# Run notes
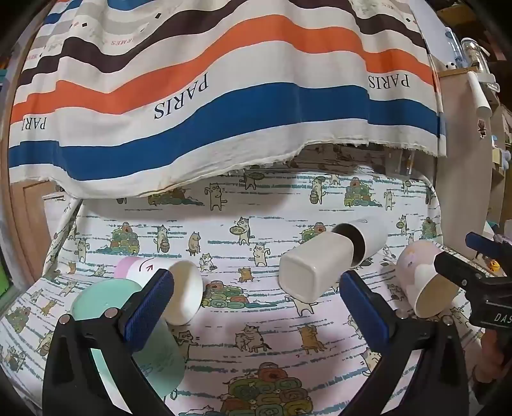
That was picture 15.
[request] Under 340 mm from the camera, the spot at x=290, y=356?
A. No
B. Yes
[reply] B.
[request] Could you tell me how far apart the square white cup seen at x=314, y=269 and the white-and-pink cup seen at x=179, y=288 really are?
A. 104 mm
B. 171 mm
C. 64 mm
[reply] B.
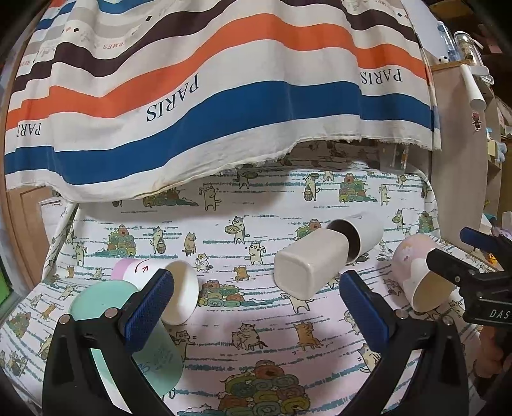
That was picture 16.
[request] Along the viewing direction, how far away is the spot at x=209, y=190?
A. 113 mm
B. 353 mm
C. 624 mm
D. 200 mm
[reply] B.
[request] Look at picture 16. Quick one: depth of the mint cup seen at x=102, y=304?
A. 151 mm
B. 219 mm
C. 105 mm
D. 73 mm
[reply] C.
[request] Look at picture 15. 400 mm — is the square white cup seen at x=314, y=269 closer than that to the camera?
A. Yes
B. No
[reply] A.
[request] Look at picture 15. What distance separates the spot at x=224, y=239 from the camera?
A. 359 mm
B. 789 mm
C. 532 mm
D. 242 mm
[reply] A.
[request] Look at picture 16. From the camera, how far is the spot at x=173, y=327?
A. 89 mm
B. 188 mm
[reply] B.
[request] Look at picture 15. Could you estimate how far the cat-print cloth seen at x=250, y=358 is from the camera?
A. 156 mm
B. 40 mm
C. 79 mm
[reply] A.
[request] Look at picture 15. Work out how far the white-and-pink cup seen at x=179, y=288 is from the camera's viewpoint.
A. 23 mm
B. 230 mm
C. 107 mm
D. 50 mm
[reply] B.
